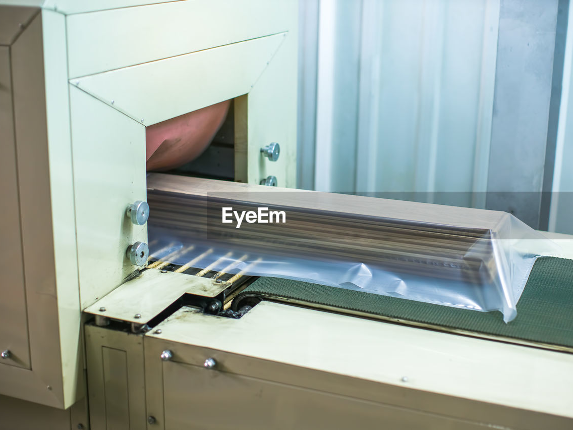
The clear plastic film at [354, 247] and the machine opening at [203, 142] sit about 1.4 feet from each other.
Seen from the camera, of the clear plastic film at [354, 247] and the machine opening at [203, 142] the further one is the machine opening.
